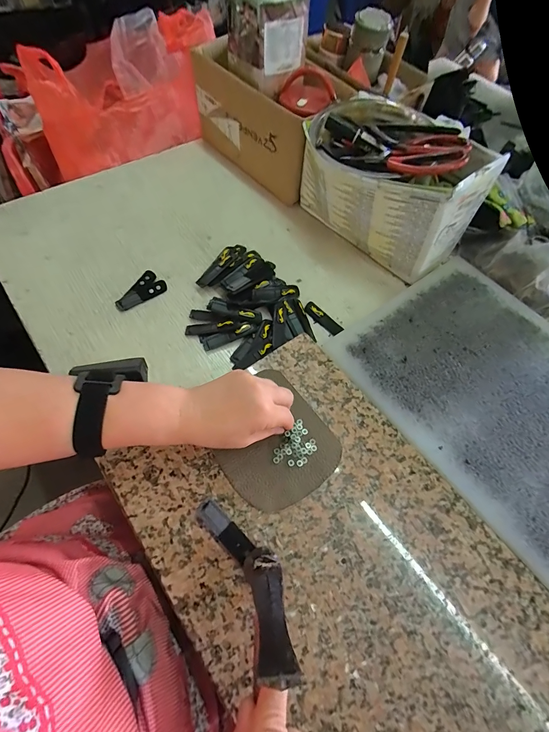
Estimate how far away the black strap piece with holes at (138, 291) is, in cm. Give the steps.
Edges: (154, 273), (118, 310)
Real span ≈ 8.0 cm
Span in the image = sqrt((154 - 118)^2 + (310 - 273)^2) = 52 px
Focal length ≈ 320 px
Depth = focal length * real span / span in the image = 320 * 8.0 / 52 = 49.2 cm
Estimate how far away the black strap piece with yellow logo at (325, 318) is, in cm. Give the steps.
Edges: (305, 305), (339, 333)
Real span ≈ 6.7 cm
Span in the image = sqrt((339 - 305)^2 + (333 - 305)^2) = 44 px
Depth = focal length * real span / span in the image = 320 * 6.7 / 44 = 48.7 cm
